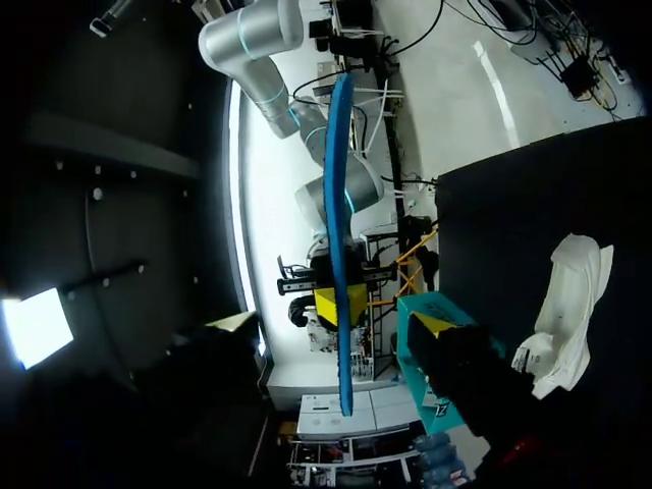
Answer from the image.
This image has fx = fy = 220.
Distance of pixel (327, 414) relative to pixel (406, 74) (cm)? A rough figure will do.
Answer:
471 centimeters
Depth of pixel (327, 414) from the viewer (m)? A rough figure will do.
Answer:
2.31 meters
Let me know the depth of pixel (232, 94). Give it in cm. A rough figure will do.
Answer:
259 centimeters
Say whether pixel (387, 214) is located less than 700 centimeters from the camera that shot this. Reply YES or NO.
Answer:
YES
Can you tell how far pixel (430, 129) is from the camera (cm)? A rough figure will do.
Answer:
190 centimeters
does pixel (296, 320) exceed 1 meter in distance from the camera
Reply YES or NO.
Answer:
YES
